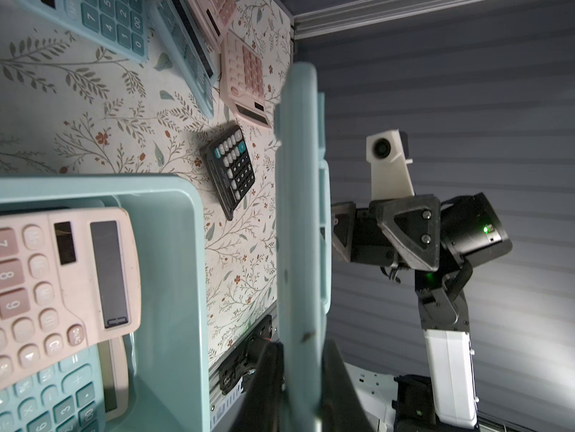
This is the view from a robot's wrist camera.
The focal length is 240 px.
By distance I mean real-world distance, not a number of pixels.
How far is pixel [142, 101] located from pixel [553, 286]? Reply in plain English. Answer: Roughly 88.6 cm.
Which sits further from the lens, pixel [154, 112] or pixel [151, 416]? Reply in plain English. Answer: Pixel [154, 112] is further.
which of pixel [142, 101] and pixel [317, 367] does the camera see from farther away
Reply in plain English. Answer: Probably pixel [142, 101].
